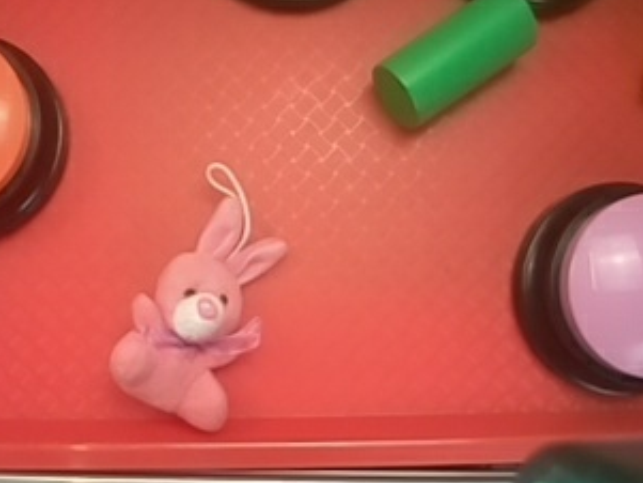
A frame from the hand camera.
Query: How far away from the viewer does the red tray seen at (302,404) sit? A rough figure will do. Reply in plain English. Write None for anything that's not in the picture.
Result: The camera sees the red tray seen at (302,404) at a depth of 29 cm.
